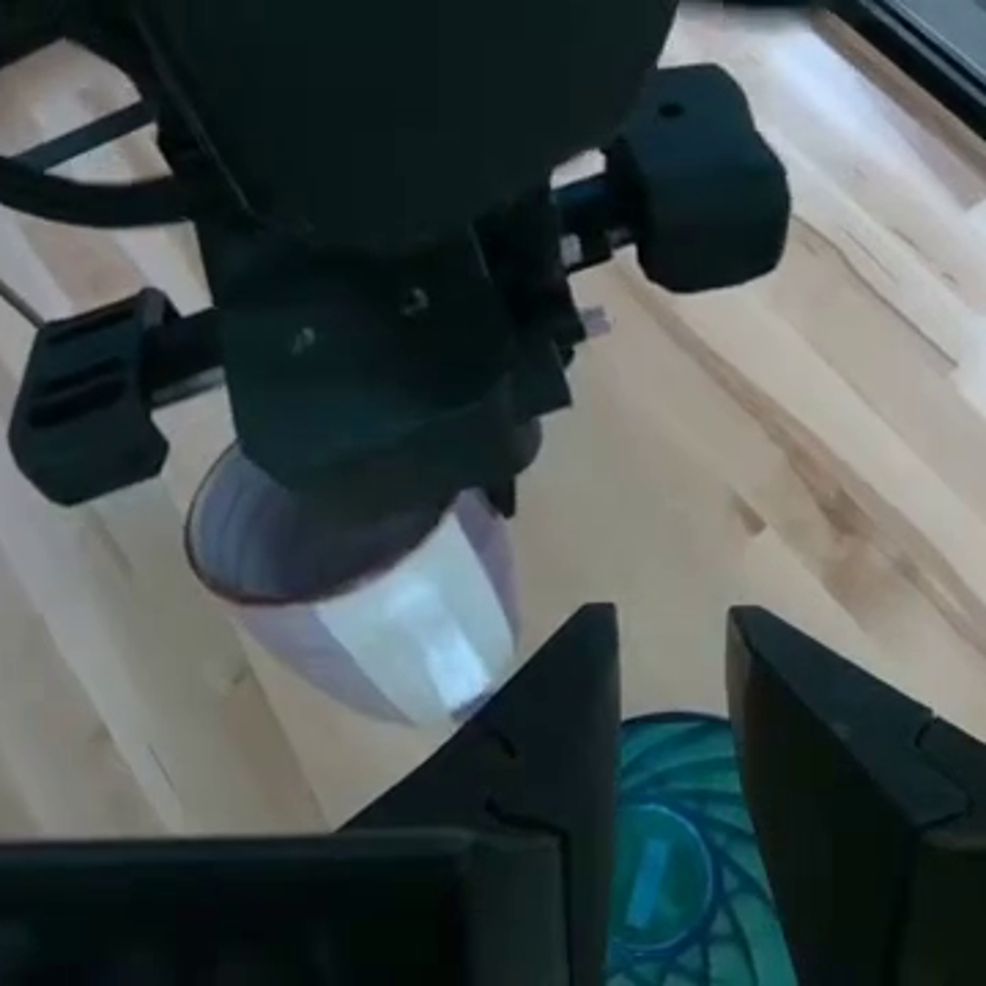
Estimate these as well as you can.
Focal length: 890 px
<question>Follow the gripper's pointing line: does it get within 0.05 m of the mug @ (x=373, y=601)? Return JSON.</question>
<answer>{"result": false}</answer>
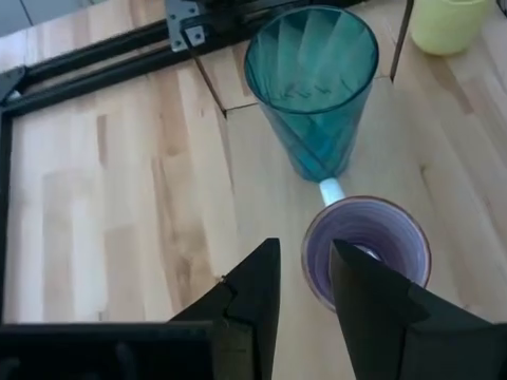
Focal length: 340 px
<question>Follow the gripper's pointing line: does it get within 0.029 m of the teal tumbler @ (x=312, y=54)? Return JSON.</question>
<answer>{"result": false}</answer>
